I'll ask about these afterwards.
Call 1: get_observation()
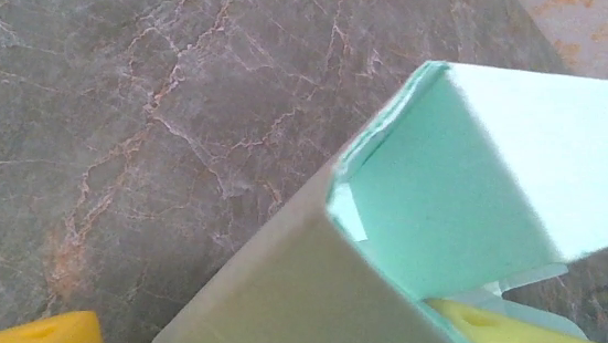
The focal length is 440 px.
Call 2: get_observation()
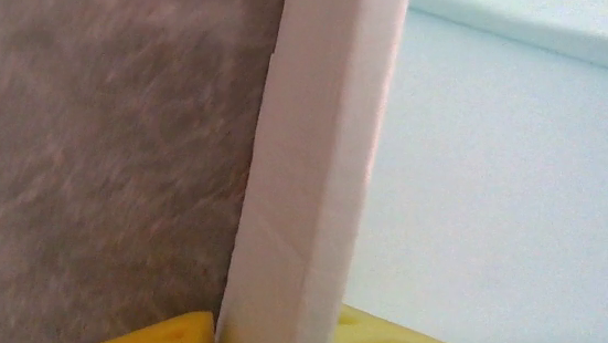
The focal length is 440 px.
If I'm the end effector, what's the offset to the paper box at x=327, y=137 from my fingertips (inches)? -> right by 0.4 / up by 1.9 / back by 0.6
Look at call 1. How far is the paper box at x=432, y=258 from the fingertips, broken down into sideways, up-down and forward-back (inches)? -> right by 1.2 / up by 0.9 / back by 0.3
